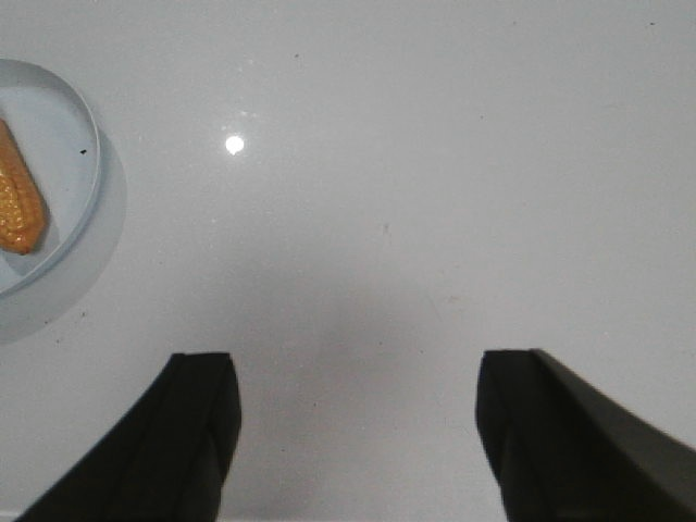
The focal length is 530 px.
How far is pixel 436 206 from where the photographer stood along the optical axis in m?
0.36

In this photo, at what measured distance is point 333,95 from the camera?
387 mm

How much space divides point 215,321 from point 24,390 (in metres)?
0.12

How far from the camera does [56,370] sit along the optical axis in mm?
332

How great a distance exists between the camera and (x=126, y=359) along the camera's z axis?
1.091 ft

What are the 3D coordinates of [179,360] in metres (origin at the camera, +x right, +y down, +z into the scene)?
(-0.032, 0.022, 0.105)

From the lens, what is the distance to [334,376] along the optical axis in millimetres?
323

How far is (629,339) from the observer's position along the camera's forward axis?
1.059 ft

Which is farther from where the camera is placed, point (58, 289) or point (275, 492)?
point (58, 289)

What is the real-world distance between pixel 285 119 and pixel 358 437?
220 millimetres

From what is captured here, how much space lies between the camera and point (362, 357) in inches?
12.85

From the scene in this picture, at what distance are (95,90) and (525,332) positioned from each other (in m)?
0.34

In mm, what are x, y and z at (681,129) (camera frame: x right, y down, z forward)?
(228, -80, 365)

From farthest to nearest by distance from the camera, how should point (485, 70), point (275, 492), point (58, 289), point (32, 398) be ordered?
point (485, 70) → point (58, 289) → point (32, 398) → point (275, 492)

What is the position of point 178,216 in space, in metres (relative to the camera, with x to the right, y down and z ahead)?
(-0.111, -0.021, 0.361)

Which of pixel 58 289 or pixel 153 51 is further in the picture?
pixel 153 51

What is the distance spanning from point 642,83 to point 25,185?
1.380ft

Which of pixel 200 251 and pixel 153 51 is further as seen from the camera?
pixel 153 51

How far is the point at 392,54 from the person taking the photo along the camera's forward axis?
1.297 feet

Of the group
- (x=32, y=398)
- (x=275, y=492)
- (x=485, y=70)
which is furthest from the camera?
(x=485, y=70)

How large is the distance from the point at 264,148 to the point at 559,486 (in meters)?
0.33

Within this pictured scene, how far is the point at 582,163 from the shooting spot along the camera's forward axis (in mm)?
361

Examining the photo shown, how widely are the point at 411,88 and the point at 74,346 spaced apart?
0.929 ft
